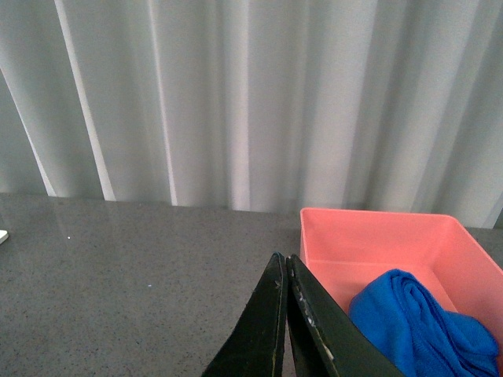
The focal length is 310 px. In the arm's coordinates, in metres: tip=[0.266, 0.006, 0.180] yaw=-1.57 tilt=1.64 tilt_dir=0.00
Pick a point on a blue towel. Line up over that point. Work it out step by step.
Blue towel: at (428, 341)
Going straight down, the gripper lands: below the picture
Gap right in the picture ≈ 0.174 m
Gap up in the picture ≈ 0.140 m
Picture right, in the arm's axes = (cos(yaw), sin(yaw)) = (cos(-1.57), sin(-1.57)) = (0.001, -1.000)
Picture up, in the arm's axes = (-sin(yaw), cos(yaw)) = (1.000, 0.001)
Move = gap right * picture right + gap up * picture up = 0.174 * (0.001, -1.000) + 0.140 * (1.000, 0.001) = (0.140, -0.174) m
Target = tip + move = (0.266, 0.006) + (0.140, -0.174) = (0.406, -0.168) m
Length of the move = sqrt(0.140^2 + (-0.174)^2) = 0.223 m
Lined up before the move (within 0.02 m)? 0.223 >= 0.02, so no
